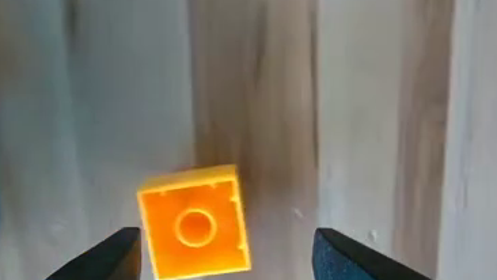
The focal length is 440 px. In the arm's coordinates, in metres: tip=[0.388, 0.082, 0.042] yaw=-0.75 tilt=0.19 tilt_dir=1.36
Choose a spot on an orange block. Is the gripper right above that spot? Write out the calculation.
Orange block: pixel (189, 201)
Going straight down, the gripper lands at: (236, 213)
Gap right in the picture ~ -0.016 m
Gap up in the picture ~ 0.004 m
Picture right, in the arm's axes = (cos(yaw), sin(yaw)) = (cos(-0.75), sin(-0.75)) = (0.732, -0.682)
Picture up, in the arm's axes = (-sin(yaw), cos(yaw)) = (0.682, 0.732)
Move = gap right * picture right + gap up * picture up = -0.016 * (0.732, -0.682) + 0.004 * (0.682, 0.732) = (-0.009, 0.014) m
Goal = tip + move = (0.388, 0.082) + (-0.009, 0.014) = (0.379, 0.096) m
Distance to move = sqrt((-0.009)**2 + 0.014**2) = 0.017 m
Lined up (within 0.02 m)? 0.017 < 0.02, so yes
